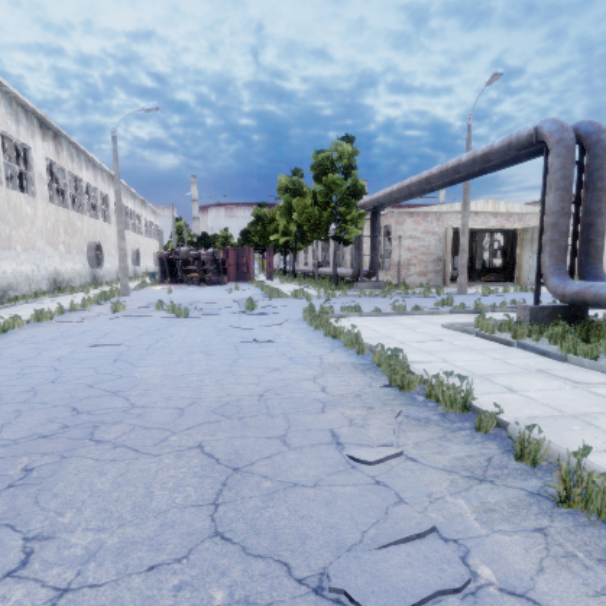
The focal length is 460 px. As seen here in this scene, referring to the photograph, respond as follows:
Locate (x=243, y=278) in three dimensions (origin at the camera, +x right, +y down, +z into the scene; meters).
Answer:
(-5.41, -2.14, 42.62)

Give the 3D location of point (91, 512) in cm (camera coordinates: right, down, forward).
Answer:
(-156, 155, 330)

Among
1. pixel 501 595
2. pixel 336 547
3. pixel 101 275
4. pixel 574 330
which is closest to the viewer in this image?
pixel 501 595

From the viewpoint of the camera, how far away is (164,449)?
4.47 meters

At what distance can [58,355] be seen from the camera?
30.5 feet

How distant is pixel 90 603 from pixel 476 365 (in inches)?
278

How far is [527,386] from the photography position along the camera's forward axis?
21.7ft

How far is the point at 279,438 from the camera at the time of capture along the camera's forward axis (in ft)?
15.5

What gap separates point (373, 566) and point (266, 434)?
2363 millimetres

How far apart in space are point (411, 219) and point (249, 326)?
813 inches

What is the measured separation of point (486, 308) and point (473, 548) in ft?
47.1

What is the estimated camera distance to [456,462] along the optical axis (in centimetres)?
412

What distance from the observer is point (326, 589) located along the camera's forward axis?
248 centimetres

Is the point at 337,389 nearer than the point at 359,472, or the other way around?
the point at 359,472

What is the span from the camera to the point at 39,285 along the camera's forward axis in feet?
83.3

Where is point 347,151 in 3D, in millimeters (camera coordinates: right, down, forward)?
(2636, -8796, 27884)

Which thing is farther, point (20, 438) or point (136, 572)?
point (20, 438)

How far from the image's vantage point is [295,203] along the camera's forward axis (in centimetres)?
2864

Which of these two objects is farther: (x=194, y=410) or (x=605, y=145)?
(x=605, y=145)

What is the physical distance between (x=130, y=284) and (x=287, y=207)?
1554 cm

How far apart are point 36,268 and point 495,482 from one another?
26.9m

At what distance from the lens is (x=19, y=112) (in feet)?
79.7

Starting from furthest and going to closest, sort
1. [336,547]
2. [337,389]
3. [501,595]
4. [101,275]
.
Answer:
[101,275]
[337,389]
[336,547]
[501,595]
